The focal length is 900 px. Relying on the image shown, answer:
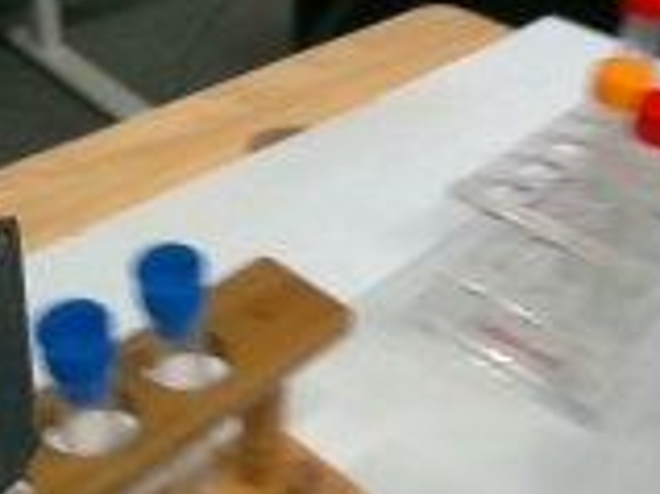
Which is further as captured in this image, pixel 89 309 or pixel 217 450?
pixel 217 450

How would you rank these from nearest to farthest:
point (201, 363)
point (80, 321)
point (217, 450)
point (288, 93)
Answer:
1. point (80, 321)
2. point (201, 363)
3. point (217, 450)
4. point (288, 93)

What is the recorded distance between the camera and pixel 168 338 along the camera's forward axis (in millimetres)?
213

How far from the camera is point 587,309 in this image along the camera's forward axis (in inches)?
12.60

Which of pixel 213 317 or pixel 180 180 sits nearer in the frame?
pixel 213 317

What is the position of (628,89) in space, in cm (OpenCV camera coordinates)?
(10.1, -5.3, 30.3)

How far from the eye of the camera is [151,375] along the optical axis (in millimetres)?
227

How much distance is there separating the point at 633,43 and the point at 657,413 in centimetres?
15.1

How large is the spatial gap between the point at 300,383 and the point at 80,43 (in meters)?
1.736

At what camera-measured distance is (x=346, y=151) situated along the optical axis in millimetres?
486

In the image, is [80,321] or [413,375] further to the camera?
[413,375]

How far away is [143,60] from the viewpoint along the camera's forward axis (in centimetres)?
188.8

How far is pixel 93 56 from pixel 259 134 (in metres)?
1.466

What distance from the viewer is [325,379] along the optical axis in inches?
13.79

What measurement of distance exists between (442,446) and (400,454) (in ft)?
0.053

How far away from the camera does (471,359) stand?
1.193ft

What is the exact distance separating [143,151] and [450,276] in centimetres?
22.3

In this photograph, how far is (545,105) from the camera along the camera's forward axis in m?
0.542

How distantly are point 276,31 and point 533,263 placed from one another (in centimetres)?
177.1

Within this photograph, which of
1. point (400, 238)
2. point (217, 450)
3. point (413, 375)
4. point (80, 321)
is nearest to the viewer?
point (80, 321)

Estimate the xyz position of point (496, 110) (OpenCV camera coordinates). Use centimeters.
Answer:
(9.9, -8.1, 53.4)

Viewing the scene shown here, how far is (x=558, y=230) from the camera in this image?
31.7cm

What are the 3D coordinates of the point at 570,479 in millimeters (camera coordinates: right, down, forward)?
(85, 82, 319)
